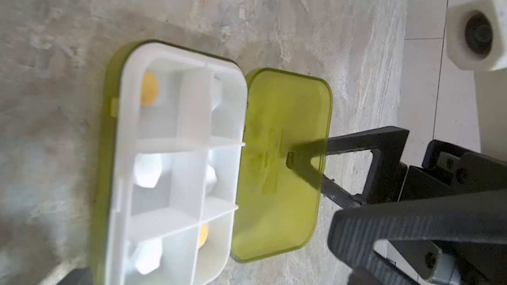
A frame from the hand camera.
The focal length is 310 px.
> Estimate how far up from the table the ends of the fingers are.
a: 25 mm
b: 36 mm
b: 36 mm
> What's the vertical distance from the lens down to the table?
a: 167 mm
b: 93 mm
b: 93 mm
